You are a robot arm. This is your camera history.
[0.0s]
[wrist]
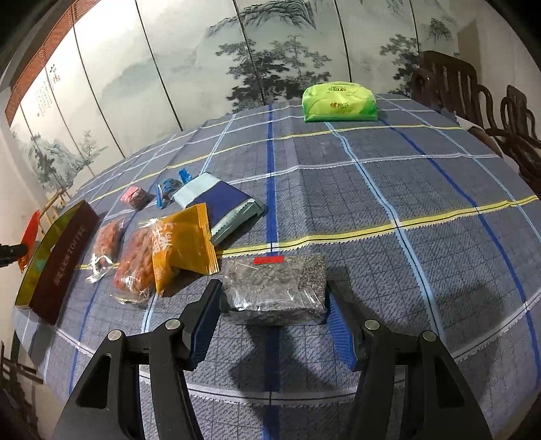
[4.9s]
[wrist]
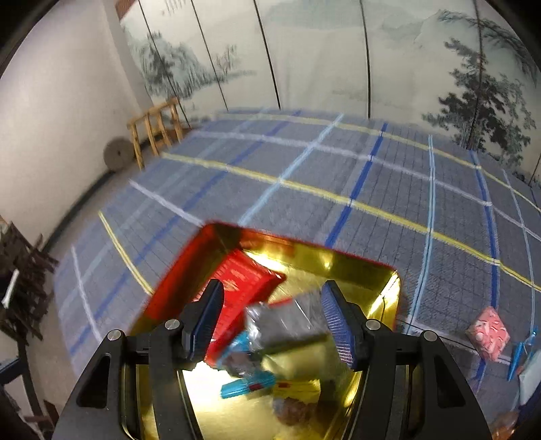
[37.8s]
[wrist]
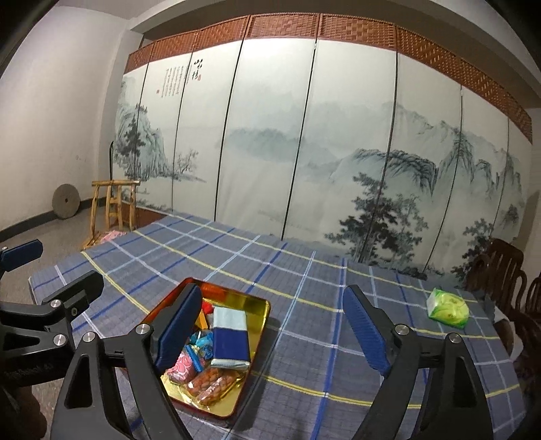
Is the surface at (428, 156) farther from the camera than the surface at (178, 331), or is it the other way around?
My answer is the surface at (428, 156).

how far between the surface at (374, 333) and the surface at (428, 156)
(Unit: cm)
About 124.9 cm.

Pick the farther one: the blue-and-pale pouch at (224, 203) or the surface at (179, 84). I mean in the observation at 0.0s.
The surface at (179, 84), I'd say.

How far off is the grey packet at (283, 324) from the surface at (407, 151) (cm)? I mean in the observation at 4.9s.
Best guess: 33.5 cm.

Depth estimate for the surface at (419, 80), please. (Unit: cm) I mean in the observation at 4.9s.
Around 50.5 cm.

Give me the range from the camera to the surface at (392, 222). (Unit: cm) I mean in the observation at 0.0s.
Roughly 15.1 cm from the viewpoint.

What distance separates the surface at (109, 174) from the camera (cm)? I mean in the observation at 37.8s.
It's roughly 230.6 cm from the lens.

